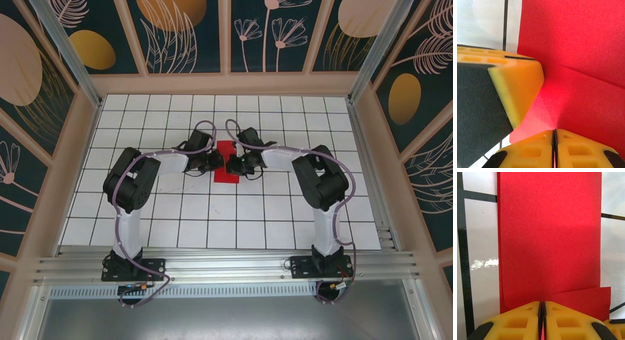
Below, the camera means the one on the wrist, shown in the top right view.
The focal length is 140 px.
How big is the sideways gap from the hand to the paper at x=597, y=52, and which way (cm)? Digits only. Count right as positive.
+2.3
